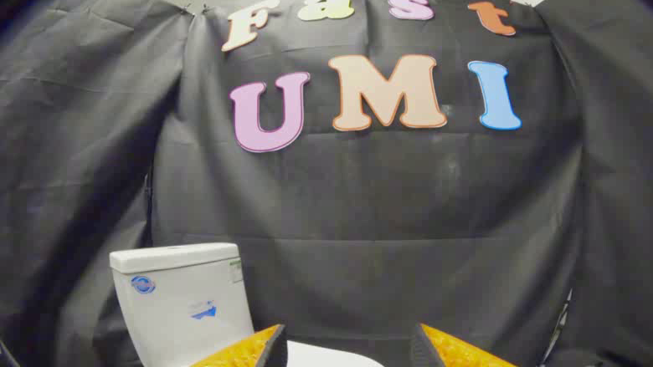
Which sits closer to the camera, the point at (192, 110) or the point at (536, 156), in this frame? The point at (536, 156).
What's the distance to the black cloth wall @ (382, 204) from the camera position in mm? Its depth is about 781 millimetres.
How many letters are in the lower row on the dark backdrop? There are three letters in the lower row.
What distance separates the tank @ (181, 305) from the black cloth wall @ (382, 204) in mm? About 629 millimetres.
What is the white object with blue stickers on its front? It is a toilet with its tank showing.
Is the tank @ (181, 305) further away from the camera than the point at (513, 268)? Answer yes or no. no
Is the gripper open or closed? It is open.
